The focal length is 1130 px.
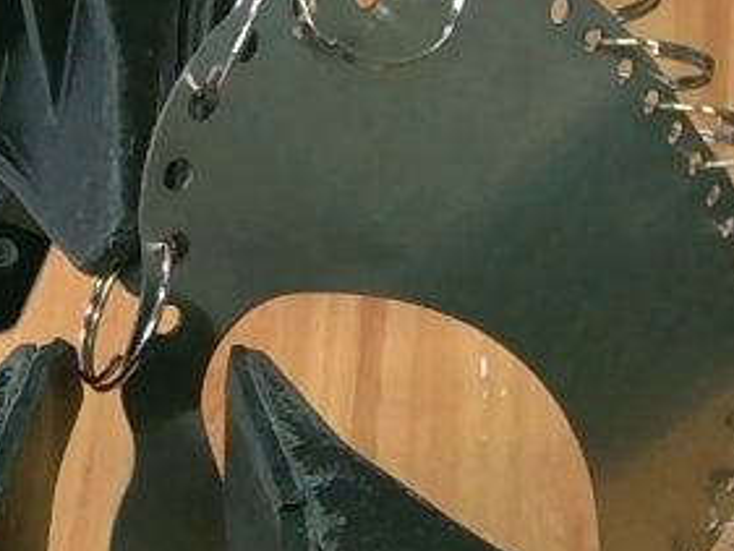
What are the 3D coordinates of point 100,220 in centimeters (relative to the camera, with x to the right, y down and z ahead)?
(-3.5, -0.7, 14.3)

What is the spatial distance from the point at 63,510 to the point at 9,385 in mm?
475

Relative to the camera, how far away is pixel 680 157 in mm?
167

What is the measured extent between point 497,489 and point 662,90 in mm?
274

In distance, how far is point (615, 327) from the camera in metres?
0.17

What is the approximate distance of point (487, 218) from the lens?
0.16 metres

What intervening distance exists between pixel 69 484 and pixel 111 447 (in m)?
0.03

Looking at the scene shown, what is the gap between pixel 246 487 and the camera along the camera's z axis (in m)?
0.11

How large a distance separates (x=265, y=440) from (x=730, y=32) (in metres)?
0.34

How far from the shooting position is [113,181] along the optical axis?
0.14 metres

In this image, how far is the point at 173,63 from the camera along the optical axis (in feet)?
0.52

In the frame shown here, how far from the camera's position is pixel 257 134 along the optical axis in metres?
0.15

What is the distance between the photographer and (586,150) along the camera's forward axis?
0.533ft

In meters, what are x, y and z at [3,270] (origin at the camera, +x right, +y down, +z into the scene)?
(-0.094, -0.001, 0.281)

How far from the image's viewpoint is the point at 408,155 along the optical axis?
0.15 m

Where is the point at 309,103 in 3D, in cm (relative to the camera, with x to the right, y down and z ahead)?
(-0.8, -2.3, 14.8)
